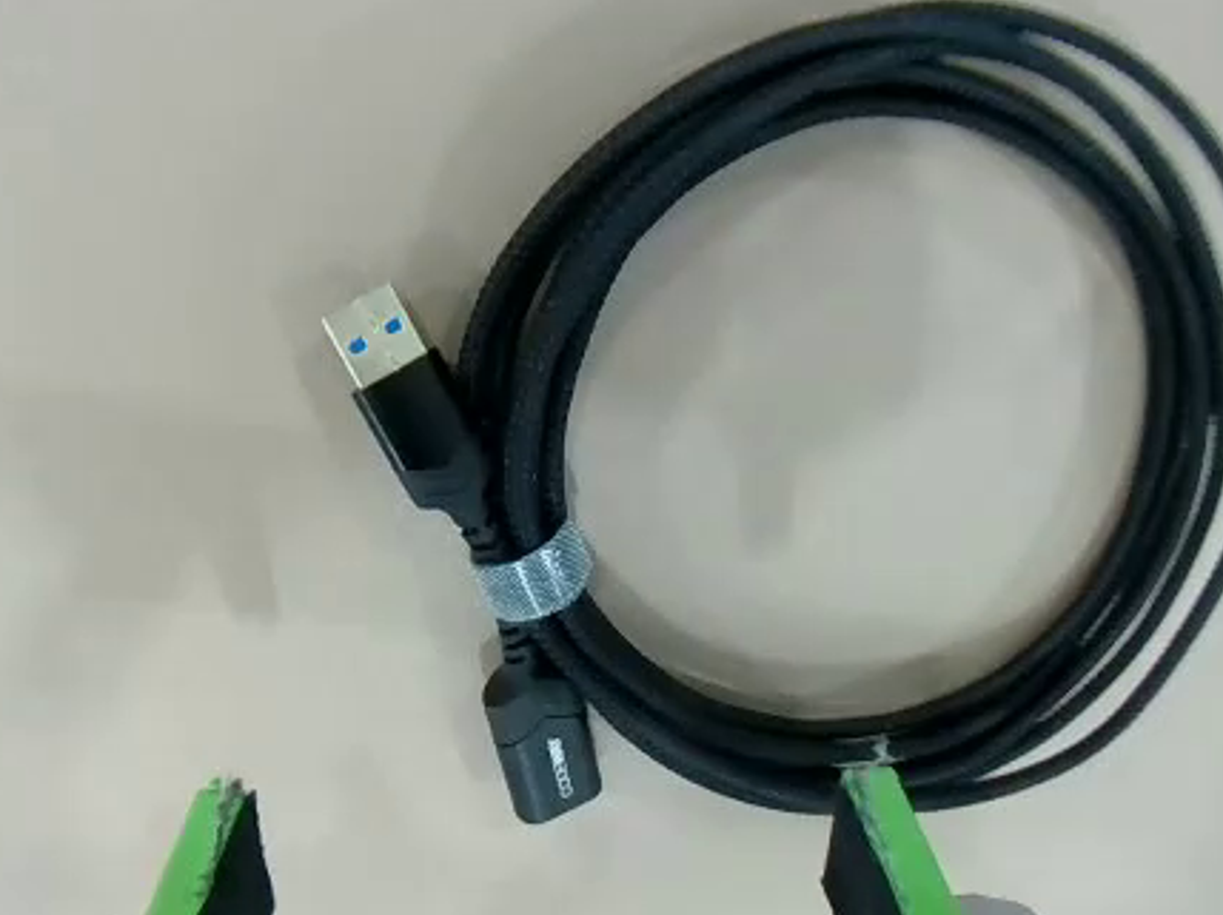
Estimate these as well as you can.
Operator: The metal plug width?
Robot: Around 1.2 cm.
Operator: Checking: how far is the metal plug from my camera right now?
Robot: Around 14.7 cm.
Operator: Find the distance between the coil and the camera.
Robot: Around 13.6 cm.
